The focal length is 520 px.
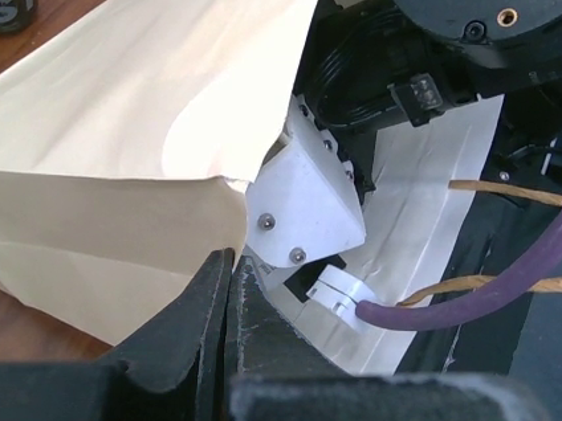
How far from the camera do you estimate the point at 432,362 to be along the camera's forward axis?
41.7 cm

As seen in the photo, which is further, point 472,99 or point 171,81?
point 472,99

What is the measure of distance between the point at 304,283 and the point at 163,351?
11.4cm

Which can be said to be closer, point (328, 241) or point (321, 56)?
point (328, 241)

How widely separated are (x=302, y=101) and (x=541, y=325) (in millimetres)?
357

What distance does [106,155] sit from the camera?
16.8 cm

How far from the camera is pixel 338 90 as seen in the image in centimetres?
21.5

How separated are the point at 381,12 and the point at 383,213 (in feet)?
0.330

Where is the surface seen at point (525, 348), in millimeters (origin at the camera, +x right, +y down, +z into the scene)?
(202, 114, 441)

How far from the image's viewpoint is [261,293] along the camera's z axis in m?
0.112

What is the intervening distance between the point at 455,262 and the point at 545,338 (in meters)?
0.096

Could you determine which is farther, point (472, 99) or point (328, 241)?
point (472, 99)

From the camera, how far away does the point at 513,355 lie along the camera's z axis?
435 millimetres

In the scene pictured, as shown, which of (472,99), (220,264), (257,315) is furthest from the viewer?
(472,99)

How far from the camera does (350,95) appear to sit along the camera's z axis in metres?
0.215

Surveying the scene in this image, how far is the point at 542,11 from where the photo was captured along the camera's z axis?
11.5cm

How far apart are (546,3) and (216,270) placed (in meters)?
0.097

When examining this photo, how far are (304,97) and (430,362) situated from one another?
28.7 centimetres

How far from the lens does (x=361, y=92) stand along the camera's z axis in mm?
212

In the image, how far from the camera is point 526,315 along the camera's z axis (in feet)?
1.486

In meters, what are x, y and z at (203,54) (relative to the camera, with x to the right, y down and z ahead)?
(-0.027, -0.053, 0.173)

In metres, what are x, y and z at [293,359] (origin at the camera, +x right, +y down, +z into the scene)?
(0.002, 0.022, 0.079)

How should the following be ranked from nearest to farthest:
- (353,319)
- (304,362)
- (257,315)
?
1. (304,362)
2. (257,315)
3. (353,319)
